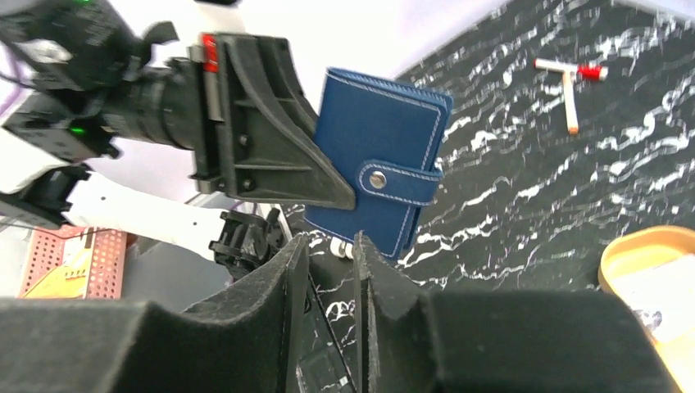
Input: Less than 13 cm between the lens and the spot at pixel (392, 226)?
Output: no
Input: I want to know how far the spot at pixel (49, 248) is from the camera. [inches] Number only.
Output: 32.1
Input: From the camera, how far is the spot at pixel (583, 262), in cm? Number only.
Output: 42.5
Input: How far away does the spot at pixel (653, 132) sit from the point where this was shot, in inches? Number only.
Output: 18.6
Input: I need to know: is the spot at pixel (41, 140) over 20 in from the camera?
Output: no
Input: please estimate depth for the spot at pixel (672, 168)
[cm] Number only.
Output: 43.9
